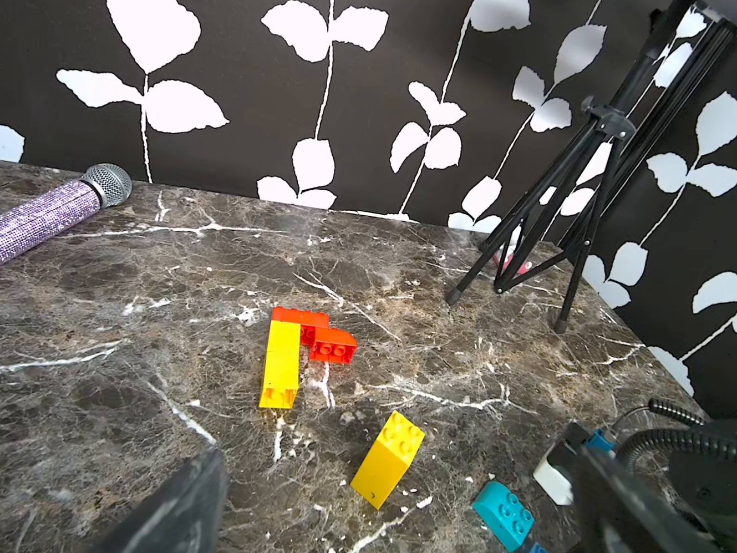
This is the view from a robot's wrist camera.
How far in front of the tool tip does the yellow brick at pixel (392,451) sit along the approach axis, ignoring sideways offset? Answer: Roughly 132 millimetres ahead of the tips.
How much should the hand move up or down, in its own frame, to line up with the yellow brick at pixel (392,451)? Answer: The gripper should go 172 millimetres down.
